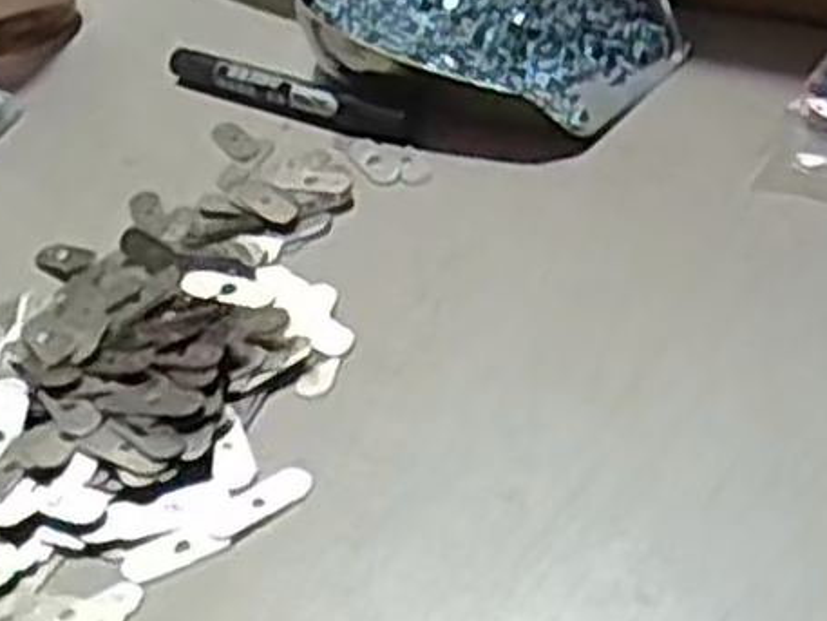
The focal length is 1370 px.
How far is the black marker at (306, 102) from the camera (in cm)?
60.2
